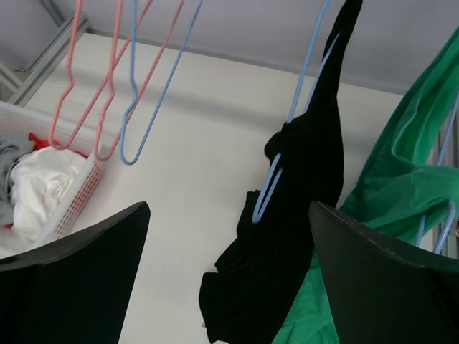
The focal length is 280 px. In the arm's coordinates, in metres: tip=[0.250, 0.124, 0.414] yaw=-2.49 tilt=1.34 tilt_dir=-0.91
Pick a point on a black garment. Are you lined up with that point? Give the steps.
Black garment: pixel (246, 300)
Going straight down, the gripper lands at: (244, 280)
Error right in the picture: about 0.004 m
Error up in the picture: about -0.033 m
Picture right, in the arm's axes = (cos(yaw), sin(yaw)) = (cos(-2.49), sin(-2.49)) = (-0.795, -0.606)
Picture up, in the arm's axes = (-sin(yaw), cos(yaw)) = (0.606, -0.795)
Move = error right * picture right + error up * picture up = 0.004 * (-0.795, -0.606) + (-0.033) * (0.606, -0.795) = (-0.023, 0.024) m
New position = tip + move = (0.250, 0.124) + (-0.023, 0.024) = (0.227, 0.148) m
Distance to move = sqrt((-0.023)^2 + 0.024^2) = 0.033 m
Lined up (within 0.02 m)? 0.033 >= 0.02, so no
